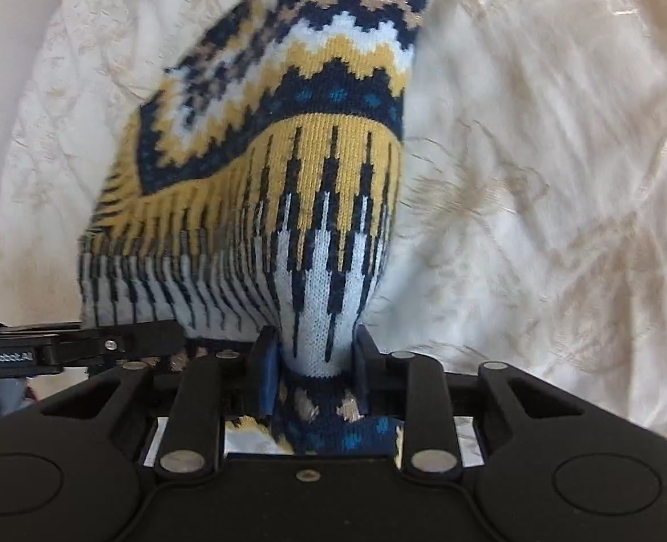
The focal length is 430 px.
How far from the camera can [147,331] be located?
0.673 ft

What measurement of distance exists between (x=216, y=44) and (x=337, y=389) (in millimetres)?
241

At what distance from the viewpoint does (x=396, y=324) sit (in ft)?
0.562

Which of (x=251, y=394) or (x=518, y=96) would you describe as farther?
(x=518, y=96)

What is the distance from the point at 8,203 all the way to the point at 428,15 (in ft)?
2.082

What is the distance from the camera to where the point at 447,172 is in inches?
6.16

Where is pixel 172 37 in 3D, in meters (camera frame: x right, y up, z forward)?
(-0.134, 0.196, 0.302)

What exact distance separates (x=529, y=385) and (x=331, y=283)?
68mm

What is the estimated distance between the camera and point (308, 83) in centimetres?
14.9

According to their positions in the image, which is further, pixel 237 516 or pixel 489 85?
pixel 489 85

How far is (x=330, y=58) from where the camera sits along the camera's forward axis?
15.0 centimetres

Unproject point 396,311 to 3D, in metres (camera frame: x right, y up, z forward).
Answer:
(0.026, -0.017, 0.172)

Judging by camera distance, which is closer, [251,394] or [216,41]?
[251,394]

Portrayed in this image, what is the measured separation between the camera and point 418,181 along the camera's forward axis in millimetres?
167

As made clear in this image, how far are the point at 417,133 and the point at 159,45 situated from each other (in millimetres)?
274

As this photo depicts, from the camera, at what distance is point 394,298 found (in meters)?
0.173

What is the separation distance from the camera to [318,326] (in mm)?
132

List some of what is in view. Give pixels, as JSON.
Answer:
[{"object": "cream bedspread", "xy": [563, 93]}]
